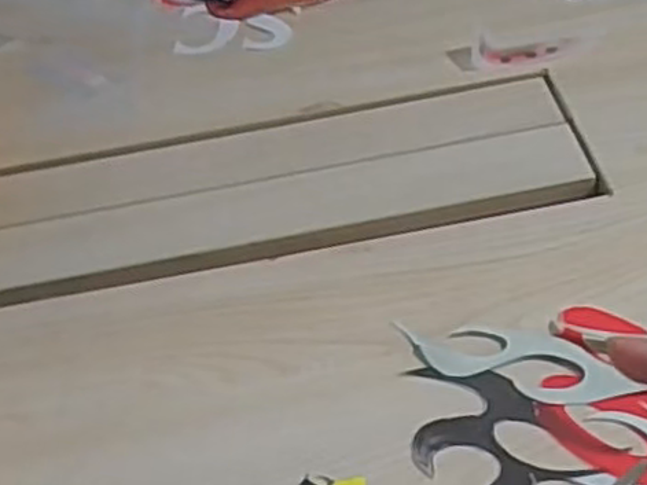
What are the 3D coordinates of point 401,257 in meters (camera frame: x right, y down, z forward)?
(0.049, 0.010, 0.563)

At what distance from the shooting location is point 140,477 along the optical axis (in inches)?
18.43

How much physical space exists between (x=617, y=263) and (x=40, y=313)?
357mm

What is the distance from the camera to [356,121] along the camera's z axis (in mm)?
680

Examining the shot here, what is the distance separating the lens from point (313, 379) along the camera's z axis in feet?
1.65

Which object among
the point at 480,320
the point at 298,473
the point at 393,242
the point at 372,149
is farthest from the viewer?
the point at 372,149

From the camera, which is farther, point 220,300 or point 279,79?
point 279,79

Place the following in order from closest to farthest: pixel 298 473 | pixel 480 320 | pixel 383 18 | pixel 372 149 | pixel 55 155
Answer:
1. pixel 298 473
2. pixel 480 320
3. pixel 372 149
4. pixel 55 155
5. pixel 383 18

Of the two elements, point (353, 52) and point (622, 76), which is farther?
point (353, 52)

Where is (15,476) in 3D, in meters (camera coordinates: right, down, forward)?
(-0.160, 0.122, 0.477)

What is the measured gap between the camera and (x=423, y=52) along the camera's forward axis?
0.74 meters

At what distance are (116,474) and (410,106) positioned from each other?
0.35 m

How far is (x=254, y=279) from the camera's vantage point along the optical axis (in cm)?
56.9

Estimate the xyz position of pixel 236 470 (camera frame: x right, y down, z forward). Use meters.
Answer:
(-0.045, 0.118, 0.465)

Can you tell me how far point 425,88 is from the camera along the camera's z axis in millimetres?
706

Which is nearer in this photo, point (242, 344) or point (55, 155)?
point (242, 344)

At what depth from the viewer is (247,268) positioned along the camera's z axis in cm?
57.6

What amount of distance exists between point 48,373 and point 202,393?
9.5 centimetres

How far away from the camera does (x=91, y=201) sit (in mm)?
652

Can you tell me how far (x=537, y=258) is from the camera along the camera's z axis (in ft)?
1.79

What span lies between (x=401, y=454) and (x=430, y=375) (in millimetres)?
53

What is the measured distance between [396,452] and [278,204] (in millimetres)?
215

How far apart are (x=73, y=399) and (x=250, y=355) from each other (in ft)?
0.33
